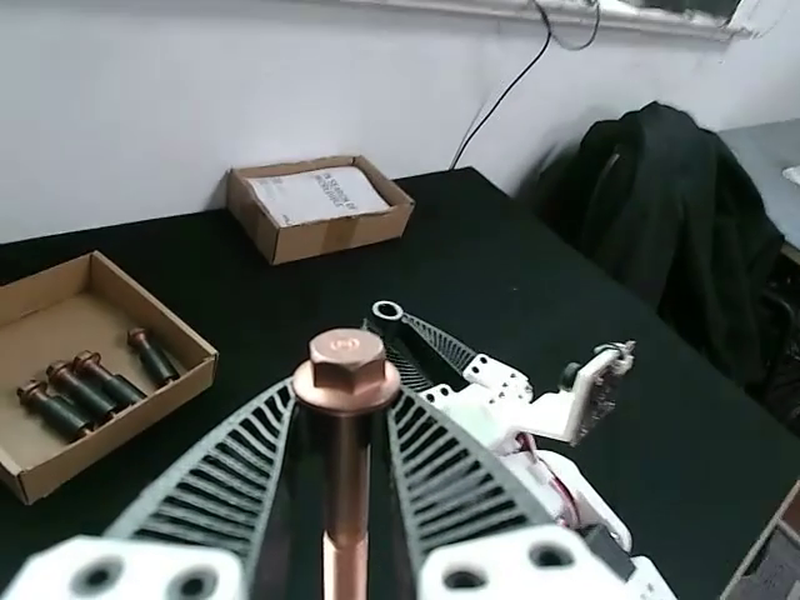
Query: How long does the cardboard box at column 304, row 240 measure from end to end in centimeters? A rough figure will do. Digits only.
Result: 20
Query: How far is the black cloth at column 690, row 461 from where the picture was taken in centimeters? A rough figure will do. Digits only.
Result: 58
